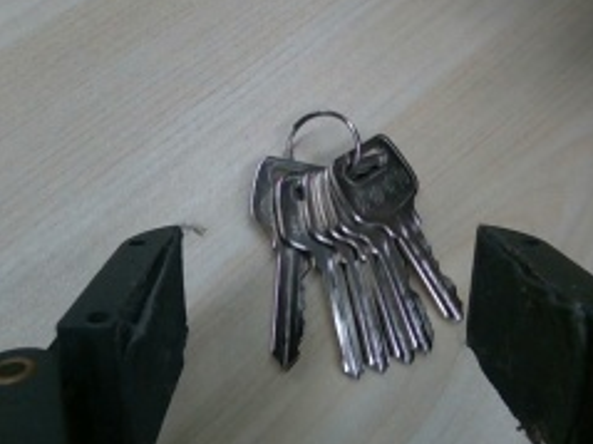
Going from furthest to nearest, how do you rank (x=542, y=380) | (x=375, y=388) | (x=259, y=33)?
(x=259, y=33), (x=375, y=388), (x=542, y=380)

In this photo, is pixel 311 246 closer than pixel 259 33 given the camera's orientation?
Yes

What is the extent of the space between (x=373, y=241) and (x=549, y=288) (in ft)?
0.21

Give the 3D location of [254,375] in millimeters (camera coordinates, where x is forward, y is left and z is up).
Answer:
(125, 10, -36)

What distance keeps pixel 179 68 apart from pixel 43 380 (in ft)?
0.35

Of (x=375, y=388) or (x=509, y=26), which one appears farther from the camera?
(x=509, y=26)

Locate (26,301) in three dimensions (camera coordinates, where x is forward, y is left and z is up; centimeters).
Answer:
(12.1, 6.2, -1.8)

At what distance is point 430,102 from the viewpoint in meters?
0.16

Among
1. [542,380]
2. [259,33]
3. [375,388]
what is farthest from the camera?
[259,33]

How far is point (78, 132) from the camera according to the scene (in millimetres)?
135

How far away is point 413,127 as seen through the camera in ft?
0.51

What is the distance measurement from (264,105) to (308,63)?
20 mm

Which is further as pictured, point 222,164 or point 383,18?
point 383,18

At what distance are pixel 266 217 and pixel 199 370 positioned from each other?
41mm

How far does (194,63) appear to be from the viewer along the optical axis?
148 millimetres

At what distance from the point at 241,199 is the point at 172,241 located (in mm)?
54

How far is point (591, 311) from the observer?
6.8 centimetres

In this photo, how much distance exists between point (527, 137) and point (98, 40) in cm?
12.7

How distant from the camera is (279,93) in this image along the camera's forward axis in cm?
15.1

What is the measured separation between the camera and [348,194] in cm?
13.8

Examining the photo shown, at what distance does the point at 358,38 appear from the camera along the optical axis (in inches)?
6.39

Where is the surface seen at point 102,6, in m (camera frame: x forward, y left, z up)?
(0.149, 0.054, 0.060)

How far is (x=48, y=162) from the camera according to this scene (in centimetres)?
13.2
